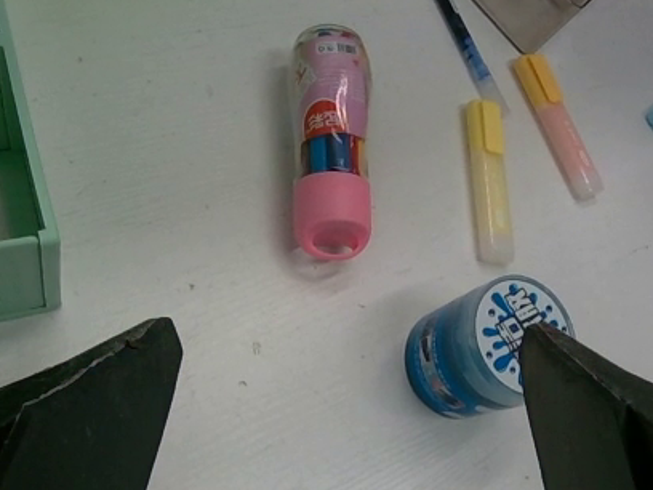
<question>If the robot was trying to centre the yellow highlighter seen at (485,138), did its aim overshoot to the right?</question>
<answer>No</answer>
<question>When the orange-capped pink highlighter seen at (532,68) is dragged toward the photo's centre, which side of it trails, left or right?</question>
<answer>Right</answer>
